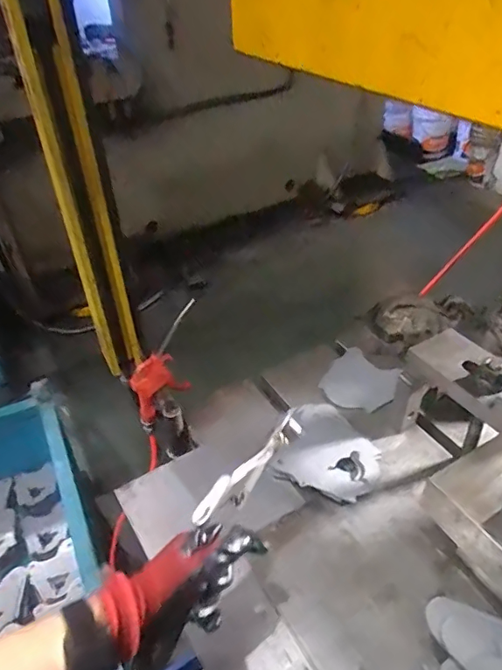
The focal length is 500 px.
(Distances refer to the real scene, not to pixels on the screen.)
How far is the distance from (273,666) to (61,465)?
1.03 m

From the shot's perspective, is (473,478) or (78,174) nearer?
(473,478)

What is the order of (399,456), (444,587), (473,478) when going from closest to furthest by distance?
(473,478) → (444,587) → (399,456)

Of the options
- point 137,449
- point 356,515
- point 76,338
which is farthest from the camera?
point 76,338

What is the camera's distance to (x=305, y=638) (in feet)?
1.70

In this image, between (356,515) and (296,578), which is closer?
(296,578)

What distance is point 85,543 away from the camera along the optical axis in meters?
1.42

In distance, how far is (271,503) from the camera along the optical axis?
634mm

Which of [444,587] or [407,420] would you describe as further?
[407,420]

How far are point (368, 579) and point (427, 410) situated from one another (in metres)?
0.28

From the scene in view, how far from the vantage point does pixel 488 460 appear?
51.0cm

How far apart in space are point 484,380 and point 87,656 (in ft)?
1.62

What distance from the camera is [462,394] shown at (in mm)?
602

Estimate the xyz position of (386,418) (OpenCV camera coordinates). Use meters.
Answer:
(0.200, 0.124, 0.744)

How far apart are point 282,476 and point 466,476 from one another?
0.24 meters

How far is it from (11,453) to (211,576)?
1.29 meters

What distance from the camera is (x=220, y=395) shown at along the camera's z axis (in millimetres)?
787

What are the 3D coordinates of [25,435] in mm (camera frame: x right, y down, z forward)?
(-679, 302, 1513)

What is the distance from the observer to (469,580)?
55.4cm

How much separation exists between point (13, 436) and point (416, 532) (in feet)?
4.22

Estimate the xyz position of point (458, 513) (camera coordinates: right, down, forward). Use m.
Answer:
(0.196, 0.169, 0.473)

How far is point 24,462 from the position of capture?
61.49 inches

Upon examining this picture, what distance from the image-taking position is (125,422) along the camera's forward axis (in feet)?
6.51
